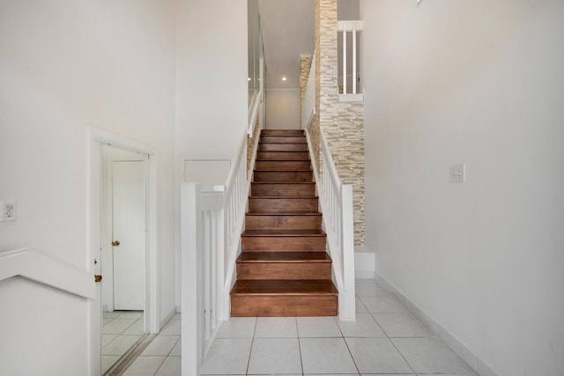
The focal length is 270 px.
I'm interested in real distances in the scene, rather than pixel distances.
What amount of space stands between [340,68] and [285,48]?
1.52 meters

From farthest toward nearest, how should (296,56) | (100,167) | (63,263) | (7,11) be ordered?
(296,56) → (100,167) → (63,263) → (7,11)

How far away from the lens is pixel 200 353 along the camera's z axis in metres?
1.73

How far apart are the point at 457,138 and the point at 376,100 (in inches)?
66.1

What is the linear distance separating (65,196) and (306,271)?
2.06m

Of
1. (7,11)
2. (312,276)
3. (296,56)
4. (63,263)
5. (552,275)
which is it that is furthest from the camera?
(296,56)

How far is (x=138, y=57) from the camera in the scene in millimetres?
2771

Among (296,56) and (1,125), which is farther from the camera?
(296,56)

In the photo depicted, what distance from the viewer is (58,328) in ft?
5.66

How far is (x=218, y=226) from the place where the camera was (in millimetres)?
2346

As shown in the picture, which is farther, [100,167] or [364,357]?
[100,167]

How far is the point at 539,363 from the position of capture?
4.15ft

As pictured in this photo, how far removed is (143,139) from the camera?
2850 millimetres

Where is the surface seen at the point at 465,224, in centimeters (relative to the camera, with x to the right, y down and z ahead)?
(119, 24, 176)

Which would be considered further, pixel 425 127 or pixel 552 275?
pixel 425 127

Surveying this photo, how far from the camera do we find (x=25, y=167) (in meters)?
1.52

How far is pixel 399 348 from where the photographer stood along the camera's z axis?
195 cm

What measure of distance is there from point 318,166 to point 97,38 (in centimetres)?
283

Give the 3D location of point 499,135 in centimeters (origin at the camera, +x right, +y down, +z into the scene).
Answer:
(118, -29, 148)

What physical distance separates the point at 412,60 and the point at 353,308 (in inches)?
88.9

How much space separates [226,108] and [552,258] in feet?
11.6

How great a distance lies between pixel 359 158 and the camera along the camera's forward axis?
3.87 meters

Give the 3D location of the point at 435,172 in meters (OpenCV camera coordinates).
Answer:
(1.18, -0.12, 2.09)
